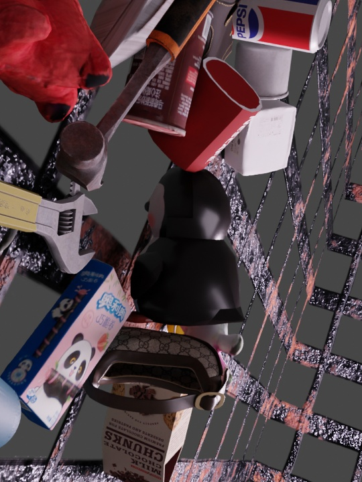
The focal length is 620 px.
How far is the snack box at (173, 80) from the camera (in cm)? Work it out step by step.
Edge pixels: (209, 12), (180, 136)
True size ≈ 12.6 cm
Apparent size = sqrt((209 - 180)^2 + (136 - 12)^2) = 127 px
Depth = focal length * true size / apparent size = 620 * 12.6 / 127 = 61.5 cm
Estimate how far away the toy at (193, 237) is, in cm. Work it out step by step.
Edge pixels: (183, 169), (183, 326)
True size ≈ 18.3 cm
Apparent size = 326 - 169 = 157 px
Depth = focal length * true size / apparent size = 620 * 18.3 / 157 = 72.3 cm
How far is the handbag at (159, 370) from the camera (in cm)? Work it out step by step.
Edge pixels: (86, 380), (224, 402)
True size ≈ 15.7 cm
Apparent size = sqrt((224 - 86)^2 + (402 - 380)^2) = 140 px
Depth = focal length * true size / apparent size = 620 * 15.7 / 140 = 69.5 cm
